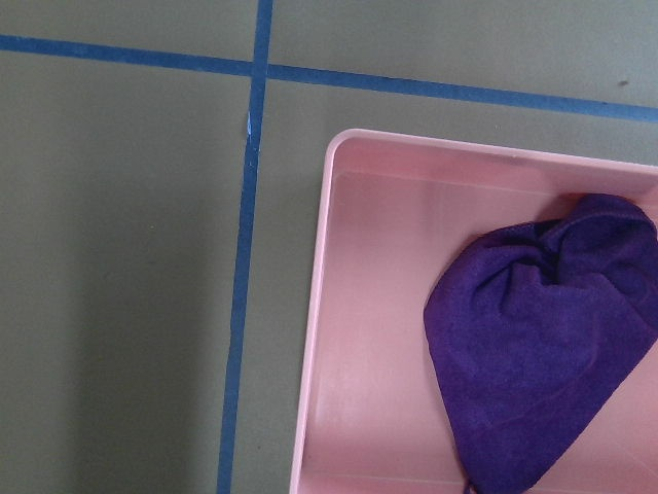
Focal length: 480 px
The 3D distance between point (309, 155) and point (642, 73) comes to 25.0 centimeters.
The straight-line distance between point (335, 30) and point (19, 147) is 23.1 centimeters.
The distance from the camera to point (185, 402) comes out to 34.4 centimeters.
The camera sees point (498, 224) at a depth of 34.5 centimeters.
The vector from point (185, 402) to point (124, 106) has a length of 21.3 centimeters.
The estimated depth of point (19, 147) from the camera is 32.3 centimeters.
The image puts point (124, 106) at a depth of 32.6 centimeters.
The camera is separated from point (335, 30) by 33.0 centimeters.
